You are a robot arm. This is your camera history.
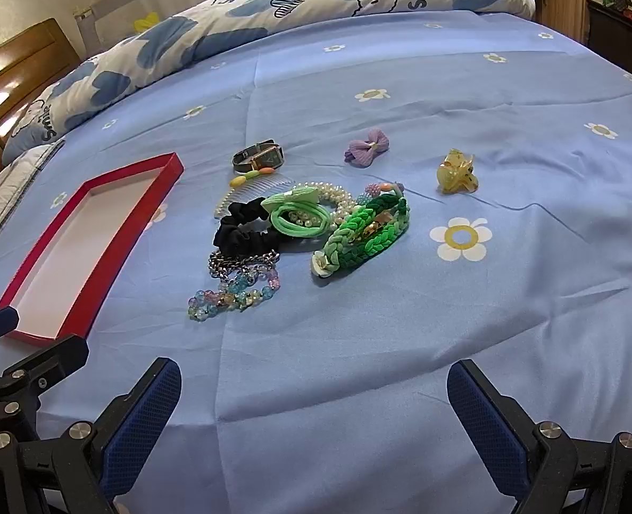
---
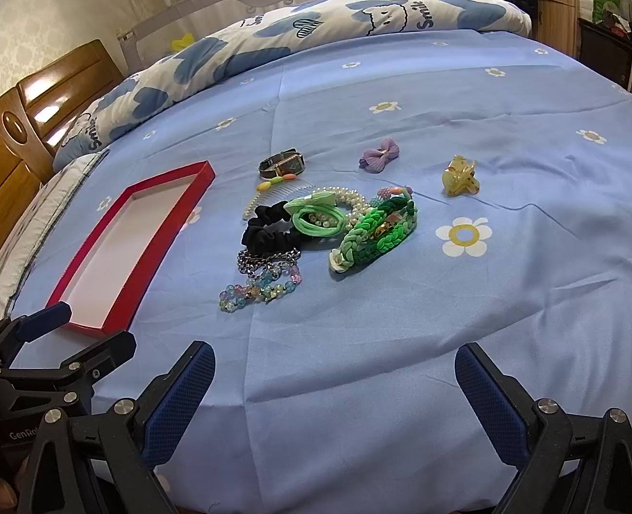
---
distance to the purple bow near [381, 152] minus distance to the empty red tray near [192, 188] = -0.06 m.
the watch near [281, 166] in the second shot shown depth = 0.35 m.
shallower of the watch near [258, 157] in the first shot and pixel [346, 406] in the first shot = Pixel [346, 406] in the first shot.
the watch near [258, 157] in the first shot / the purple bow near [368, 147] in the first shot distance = 0.12 m.
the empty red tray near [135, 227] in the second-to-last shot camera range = 0.32 m.
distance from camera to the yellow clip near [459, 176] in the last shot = 0.25 m.
